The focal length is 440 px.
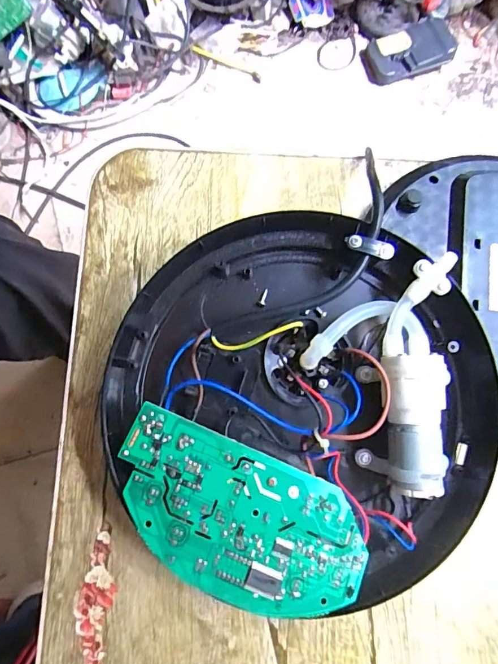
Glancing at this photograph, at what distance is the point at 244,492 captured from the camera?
24.3 centimetres

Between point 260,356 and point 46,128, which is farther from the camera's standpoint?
point 46,128

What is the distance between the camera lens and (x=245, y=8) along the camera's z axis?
0.890m

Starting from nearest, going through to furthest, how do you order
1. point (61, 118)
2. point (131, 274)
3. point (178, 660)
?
1. point (178, 660)
2. point (131, 274)
3. point (61, 118)

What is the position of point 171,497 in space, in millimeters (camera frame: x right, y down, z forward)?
(-41, 88, 236)

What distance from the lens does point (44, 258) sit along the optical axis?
14.50 inches

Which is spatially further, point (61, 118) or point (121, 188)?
point (61, 118)

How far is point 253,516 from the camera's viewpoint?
0.785 feet

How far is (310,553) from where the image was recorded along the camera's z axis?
23.8cm

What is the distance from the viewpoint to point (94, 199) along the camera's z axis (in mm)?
329

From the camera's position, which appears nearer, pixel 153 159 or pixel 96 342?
pixel 96 342

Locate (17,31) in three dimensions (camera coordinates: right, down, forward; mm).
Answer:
(-423, -549, 811)

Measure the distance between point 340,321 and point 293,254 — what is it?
5.4 centimetres

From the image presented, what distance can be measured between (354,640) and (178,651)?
4.03 inches

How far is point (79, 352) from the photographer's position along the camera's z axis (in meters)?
0.298

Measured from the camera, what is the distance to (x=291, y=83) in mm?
949

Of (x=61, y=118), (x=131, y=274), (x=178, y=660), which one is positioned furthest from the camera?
(x=61, y=118)

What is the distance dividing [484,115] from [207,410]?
1.000 metres

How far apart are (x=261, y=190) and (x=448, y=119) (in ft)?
2.620

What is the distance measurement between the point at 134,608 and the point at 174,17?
1007mm

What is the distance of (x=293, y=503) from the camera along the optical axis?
0.245 metres

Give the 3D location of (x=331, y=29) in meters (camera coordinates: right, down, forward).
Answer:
(0.178, -0.653, 0.953)

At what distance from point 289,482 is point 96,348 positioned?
0.152m
